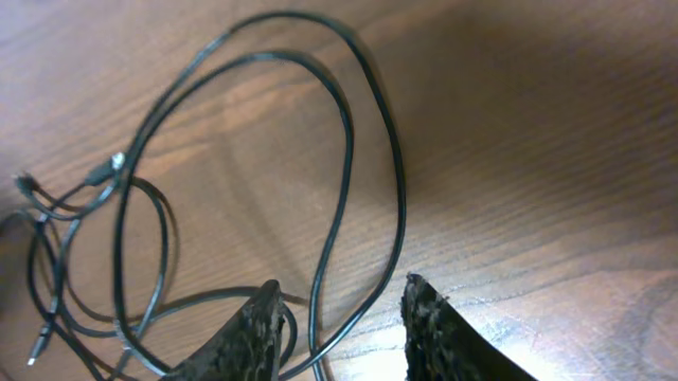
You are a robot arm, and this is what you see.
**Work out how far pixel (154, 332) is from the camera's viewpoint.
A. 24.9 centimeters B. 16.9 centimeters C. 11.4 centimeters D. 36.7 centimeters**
A.

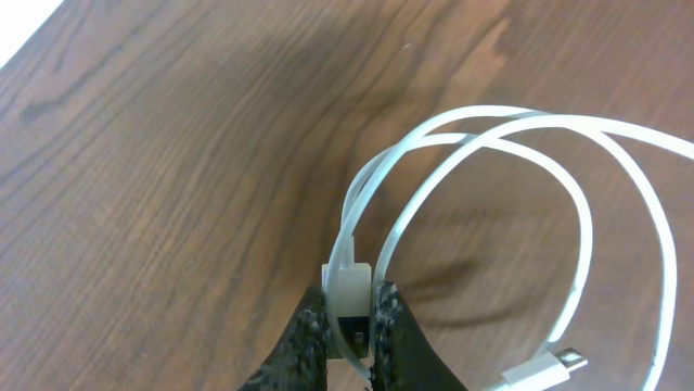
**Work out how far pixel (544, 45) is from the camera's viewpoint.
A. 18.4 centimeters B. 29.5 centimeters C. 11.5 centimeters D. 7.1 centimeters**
A.

